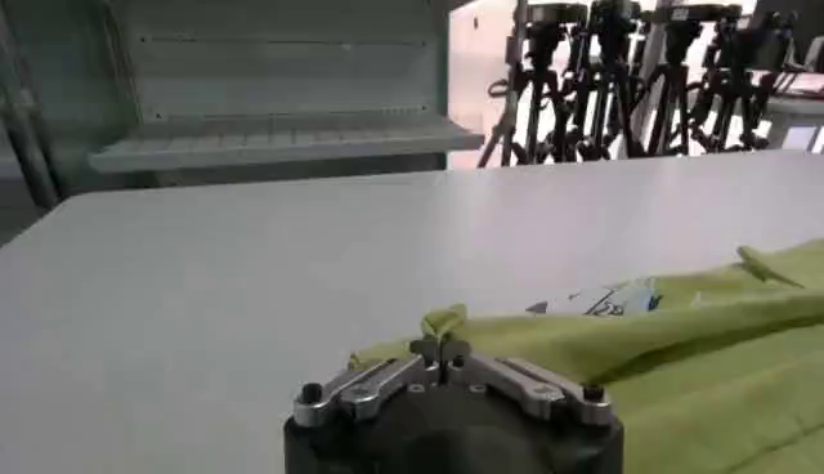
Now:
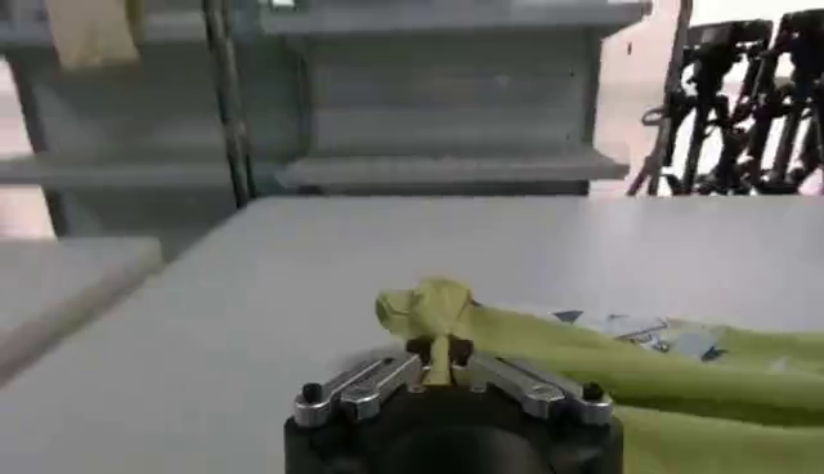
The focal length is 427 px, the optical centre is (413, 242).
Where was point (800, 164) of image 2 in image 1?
[607, 130]
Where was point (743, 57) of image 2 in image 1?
[566, 36]
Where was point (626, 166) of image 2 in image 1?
[481, 137]
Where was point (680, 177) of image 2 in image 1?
[523, 145]
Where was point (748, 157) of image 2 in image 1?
[573, 126]
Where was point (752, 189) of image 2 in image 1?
[577, 154]
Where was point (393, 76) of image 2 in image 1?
[231, 40]
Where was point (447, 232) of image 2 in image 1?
[324, 221]
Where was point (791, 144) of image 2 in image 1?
[602, 114]
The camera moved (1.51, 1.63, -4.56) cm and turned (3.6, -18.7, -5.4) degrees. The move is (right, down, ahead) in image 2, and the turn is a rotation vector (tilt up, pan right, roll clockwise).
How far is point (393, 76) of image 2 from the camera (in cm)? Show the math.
Match in image 1: (231, 40)
Lens distortion: small
Without the rotation = (231, 40) rotated by (-3.6, 18.7, 5.4) degrees = (399, 76)
Parallax in x = 399 − 393 = 6 px, too small to triangulate
Depth by eye ≈ 135.3 cm
